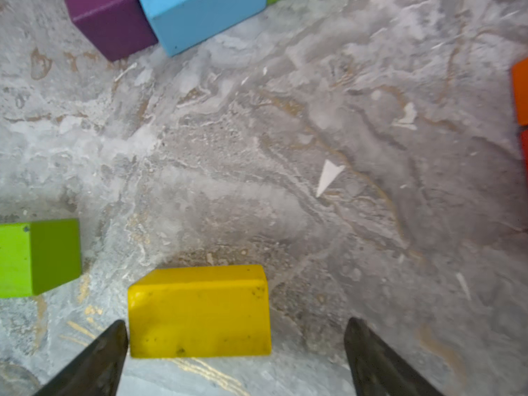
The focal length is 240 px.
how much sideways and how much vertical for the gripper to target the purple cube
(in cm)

Needs 5.9 centimetres to the left and 10.7 centimetres up to point at the purple cube.

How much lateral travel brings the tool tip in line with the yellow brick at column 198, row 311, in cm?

Just about 1.6 centimetres to the left.

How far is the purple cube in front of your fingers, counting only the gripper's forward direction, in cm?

Around 6.7 centimetres to go.

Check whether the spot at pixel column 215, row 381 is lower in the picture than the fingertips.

Yep.

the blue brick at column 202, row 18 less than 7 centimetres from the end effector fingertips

nope

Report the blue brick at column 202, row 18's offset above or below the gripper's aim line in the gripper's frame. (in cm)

The up/down move of the end effector in its own frame that lines it up with the blue brick at column 202, row 18 is 11.0 centimetres up.

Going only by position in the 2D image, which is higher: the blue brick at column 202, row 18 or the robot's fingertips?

In the 2D image, the blue brick at column 202, row 18 appears higher than the robot's fingertips.

